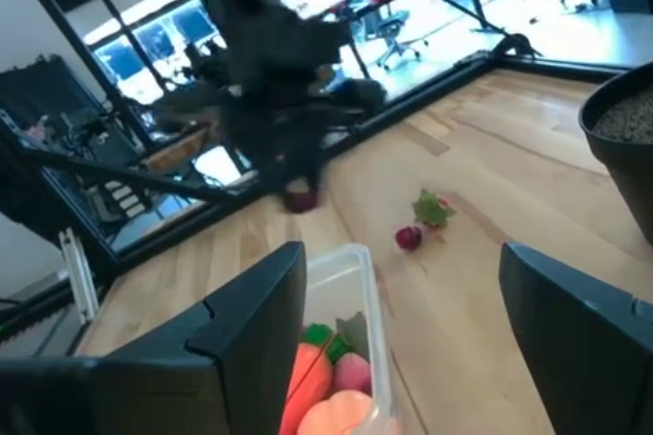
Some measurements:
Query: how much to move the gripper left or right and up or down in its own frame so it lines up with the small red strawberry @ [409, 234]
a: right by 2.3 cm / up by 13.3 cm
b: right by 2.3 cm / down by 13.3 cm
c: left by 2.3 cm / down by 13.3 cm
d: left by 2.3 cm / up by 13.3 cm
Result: b: right by 2.3 cm / down by 13.3 cm
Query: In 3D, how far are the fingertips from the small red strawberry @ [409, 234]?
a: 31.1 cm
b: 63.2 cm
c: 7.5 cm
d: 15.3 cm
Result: a: 31.1 cm
